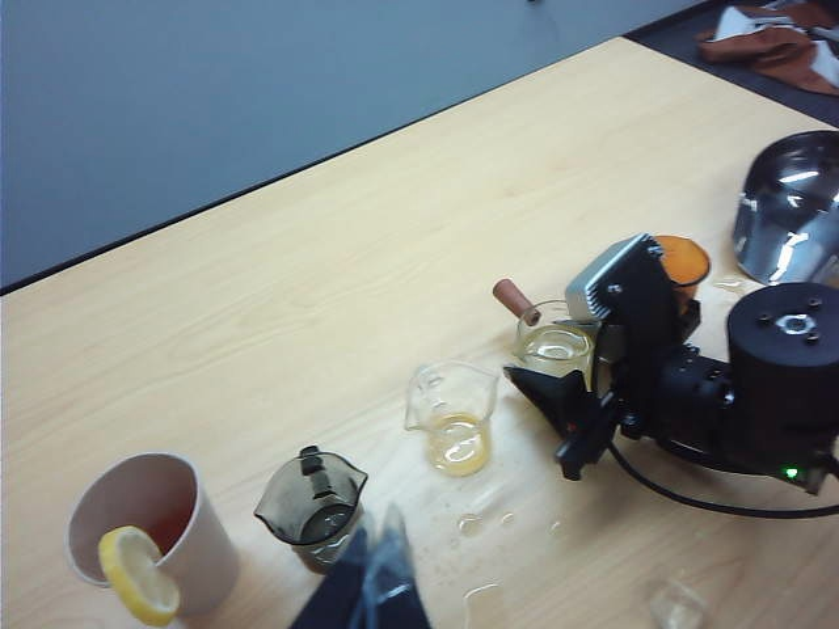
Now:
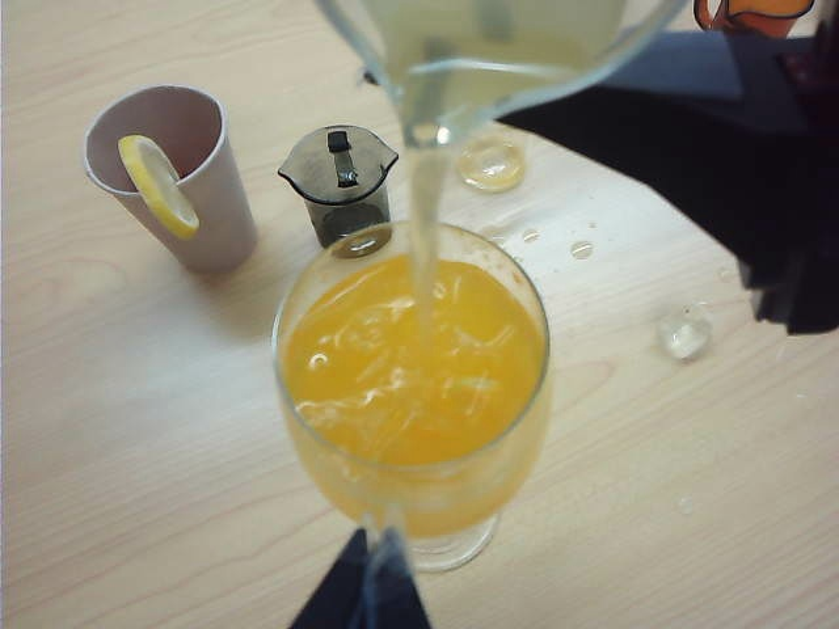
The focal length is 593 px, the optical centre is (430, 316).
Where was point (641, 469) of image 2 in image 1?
out of view
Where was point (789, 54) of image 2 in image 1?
moved
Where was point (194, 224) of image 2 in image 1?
[174, 606]
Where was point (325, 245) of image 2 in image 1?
[308, 565]
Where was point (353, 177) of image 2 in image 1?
[328, 488]
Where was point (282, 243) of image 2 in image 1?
[265, 567]
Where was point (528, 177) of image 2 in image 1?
[495, 454]
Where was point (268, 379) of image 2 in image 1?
out of view
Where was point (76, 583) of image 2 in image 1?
out of view
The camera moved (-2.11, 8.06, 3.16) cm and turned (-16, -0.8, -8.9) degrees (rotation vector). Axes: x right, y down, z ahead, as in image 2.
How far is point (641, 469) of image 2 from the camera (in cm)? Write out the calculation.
Match in image 1: out of view, so can't triangulate
Depth ≈ 31.9 cm
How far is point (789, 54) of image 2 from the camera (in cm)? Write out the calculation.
Match in image 1: it moved, so can't triangulate
Depth ≈ 10.4 cm
